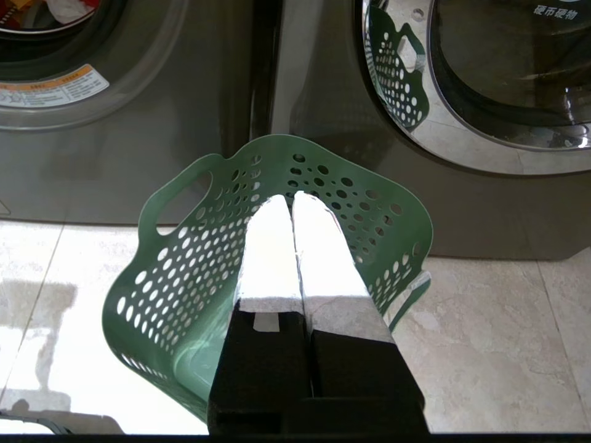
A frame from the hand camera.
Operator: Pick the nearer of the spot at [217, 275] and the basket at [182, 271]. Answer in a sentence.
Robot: The basket at [182, 271] is the nearer one.
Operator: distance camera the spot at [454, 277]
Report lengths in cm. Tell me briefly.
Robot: 80.1 cm.
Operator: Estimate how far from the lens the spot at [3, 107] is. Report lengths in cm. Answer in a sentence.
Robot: It's roughly 53.3 cm from the lens.
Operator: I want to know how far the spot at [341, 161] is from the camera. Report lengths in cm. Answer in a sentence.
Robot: I'd say 55.0 cm.
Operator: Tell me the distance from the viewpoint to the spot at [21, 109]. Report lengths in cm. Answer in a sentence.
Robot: The spot at [21, 109] sits about 53.6 cm away.
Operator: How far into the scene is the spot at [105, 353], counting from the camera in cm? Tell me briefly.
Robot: 66.6 cm from the camera.
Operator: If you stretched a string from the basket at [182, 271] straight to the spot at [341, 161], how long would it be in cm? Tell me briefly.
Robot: About 26.8 cm, straight-line.
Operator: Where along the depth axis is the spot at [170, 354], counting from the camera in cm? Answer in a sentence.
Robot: That's 63.9 cm.
